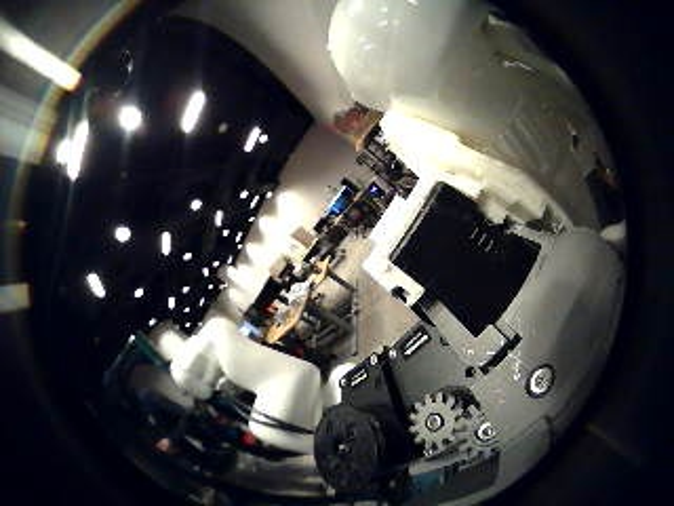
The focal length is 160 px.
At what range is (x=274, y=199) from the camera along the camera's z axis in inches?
246.01

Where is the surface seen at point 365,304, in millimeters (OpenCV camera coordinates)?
(441, 789, 2229)

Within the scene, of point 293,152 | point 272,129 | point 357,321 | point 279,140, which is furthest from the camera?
point 293,152

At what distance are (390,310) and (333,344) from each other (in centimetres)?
107.1

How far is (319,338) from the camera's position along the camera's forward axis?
2.676m

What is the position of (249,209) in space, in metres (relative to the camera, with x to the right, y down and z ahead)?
(-3.419, -1.616, 5.874)

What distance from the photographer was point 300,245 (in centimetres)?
629.5

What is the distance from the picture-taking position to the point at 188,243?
3.698 m

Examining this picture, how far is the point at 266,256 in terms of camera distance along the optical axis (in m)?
6.873

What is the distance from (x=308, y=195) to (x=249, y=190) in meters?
2.181

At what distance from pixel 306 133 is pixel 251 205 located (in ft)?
11.585

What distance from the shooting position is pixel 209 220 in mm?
4066

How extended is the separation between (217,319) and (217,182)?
469.3 cm

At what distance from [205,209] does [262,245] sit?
10.917 feet

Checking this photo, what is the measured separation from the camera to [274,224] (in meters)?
6.514

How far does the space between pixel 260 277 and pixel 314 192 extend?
445.7 centimetres

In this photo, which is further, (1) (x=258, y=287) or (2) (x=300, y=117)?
(1) (x=258, y=287)

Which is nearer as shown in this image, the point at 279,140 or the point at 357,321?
the point at 357,321

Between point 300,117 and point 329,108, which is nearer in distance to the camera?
point 329,108

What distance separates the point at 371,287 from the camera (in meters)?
2.395

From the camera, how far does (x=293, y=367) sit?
0.713 feet

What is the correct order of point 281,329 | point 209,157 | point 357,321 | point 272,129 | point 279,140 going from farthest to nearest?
point 279,140 → point 272,129 → point 209,157 → point 357,321 → point 281,329

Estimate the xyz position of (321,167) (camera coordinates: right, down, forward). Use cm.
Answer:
(-51.2, -308.3, 558.7)
